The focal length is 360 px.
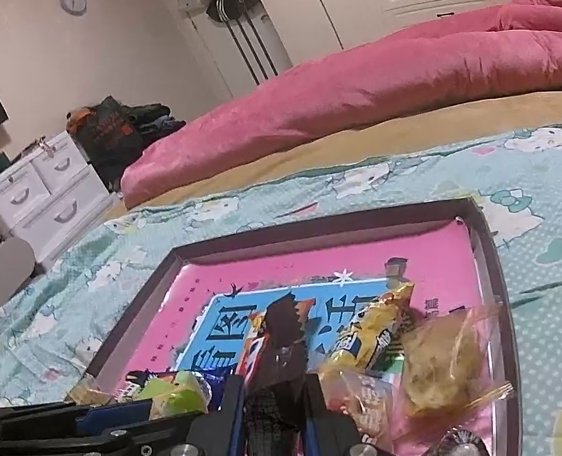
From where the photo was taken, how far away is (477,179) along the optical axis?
0.313 m

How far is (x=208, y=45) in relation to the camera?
10.208 feet

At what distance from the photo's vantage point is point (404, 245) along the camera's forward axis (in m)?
0.274

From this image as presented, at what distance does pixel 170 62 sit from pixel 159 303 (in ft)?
10.027

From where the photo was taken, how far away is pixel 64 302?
0.464 meters

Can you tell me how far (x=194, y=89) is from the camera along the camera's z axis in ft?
10.127

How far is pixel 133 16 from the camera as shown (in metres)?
2.440

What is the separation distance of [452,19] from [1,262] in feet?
6.040

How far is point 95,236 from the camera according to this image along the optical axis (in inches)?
23.46

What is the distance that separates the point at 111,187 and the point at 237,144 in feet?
4.231

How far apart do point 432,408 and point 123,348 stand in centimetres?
26.5

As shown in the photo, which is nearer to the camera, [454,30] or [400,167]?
[400,167]

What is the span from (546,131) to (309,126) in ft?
1.244

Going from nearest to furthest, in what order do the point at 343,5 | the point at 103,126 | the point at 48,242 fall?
the point at 48,242, the point at 103,126, the point at 343,5

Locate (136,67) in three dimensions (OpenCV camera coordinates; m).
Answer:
(-1.099, -1.307, 2.415)

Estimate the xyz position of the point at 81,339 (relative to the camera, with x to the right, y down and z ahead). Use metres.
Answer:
(-0.237, 0.122, 0.357)

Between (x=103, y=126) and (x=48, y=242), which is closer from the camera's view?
(x=48, y=242)

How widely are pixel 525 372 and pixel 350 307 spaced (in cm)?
12.8

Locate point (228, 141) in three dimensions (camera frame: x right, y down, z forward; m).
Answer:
(-0.097, -0.164, 0.648)

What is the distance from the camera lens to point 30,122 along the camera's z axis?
1569mm

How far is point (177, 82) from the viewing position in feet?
9.404

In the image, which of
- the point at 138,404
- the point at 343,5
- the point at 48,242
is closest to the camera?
the point at 138,404
